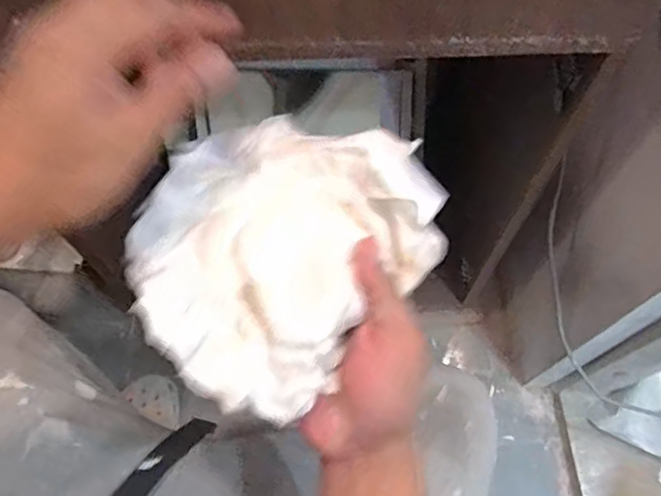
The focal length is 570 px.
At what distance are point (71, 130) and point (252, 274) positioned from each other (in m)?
0.120

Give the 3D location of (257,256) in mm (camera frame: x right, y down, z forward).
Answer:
(-42, 5, 340)

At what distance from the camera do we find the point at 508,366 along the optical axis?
1.014 m

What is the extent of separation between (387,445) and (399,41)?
284 mm

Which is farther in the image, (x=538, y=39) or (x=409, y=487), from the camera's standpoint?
(x=538, y=39)

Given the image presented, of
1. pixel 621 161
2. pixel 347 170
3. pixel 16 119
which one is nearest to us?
pixel 16 119

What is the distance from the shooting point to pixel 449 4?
1.295 feet

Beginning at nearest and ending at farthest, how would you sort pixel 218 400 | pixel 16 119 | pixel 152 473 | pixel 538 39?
pixel 16 119 < pixel 218 400 < pixel 538 39 < pixel 152 473

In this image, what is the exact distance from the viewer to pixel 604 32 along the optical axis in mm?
415

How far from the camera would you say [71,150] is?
27.0 cm

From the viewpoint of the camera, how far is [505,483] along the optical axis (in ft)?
3.121

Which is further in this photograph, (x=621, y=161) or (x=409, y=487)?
(x=621, y=161)

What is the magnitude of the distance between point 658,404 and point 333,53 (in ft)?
2.805

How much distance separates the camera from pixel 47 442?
49.0 cm

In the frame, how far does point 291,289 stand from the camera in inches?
13.14

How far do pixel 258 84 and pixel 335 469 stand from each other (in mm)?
620

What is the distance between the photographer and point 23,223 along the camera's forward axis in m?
0.268

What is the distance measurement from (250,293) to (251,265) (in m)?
0.016

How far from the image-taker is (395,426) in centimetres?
33.9

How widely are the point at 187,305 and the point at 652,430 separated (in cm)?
87.9

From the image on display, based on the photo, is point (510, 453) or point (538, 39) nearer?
point (538, 39)

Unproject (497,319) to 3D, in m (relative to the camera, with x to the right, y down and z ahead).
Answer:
(0.304, 0.130, 1.020)

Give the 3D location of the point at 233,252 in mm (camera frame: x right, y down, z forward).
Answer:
(-56, 3, 340)
